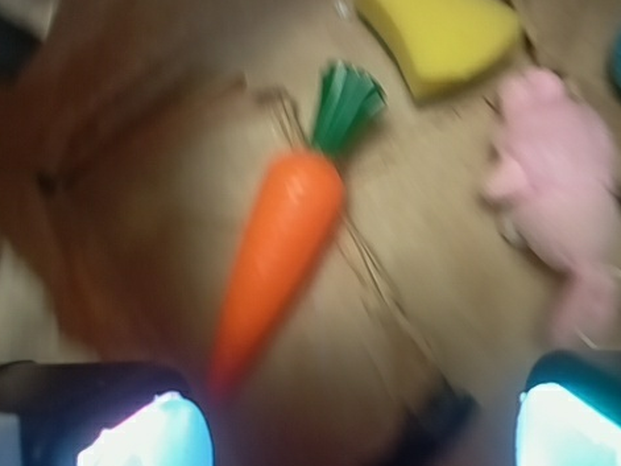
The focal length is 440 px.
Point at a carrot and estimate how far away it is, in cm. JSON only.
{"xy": [298, 205], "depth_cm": 14.9}
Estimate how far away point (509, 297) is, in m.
0.17
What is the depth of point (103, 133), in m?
0.17
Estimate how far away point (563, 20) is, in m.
0.18
